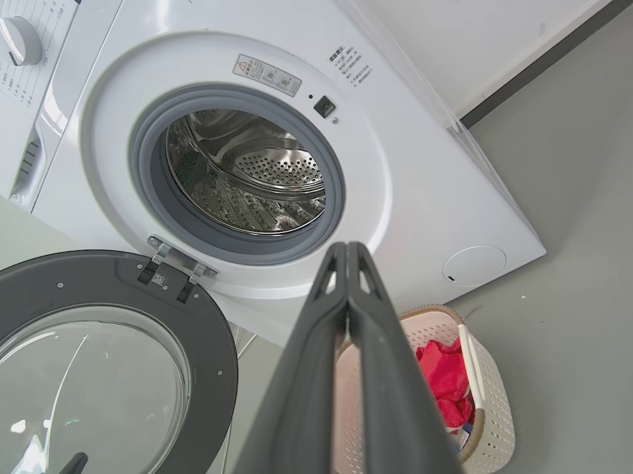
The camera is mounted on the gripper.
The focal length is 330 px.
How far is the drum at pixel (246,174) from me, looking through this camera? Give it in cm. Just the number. 92.8
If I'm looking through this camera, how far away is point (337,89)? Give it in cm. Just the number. 40.8
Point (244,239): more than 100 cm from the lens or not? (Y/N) N.
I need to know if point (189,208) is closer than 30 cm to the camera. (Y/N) N.
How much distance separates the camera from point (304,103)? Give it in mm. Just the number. 430
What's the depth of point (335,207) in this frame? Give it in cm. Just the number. 53.6
